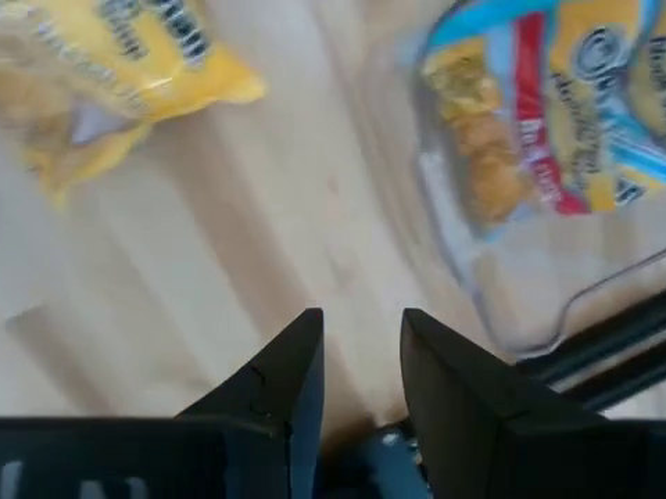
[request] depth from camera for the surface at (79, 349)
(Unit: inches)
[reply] 11.1 in
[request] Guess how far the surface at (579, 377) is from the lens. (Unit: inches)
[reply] 15.4 in
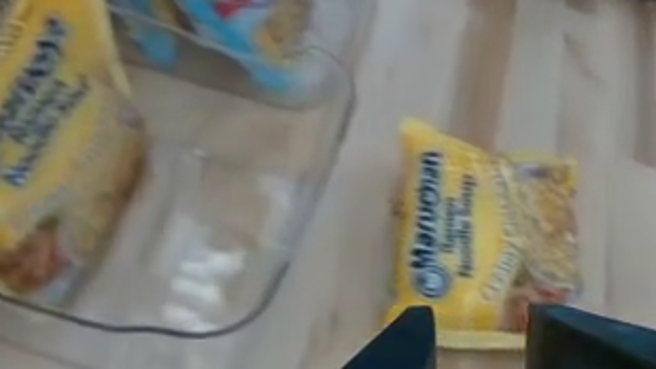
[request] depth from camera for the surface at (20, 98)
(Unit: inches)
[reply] 12.7 in
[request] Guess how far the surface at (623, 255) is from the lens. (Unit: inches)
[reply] 17.6 in
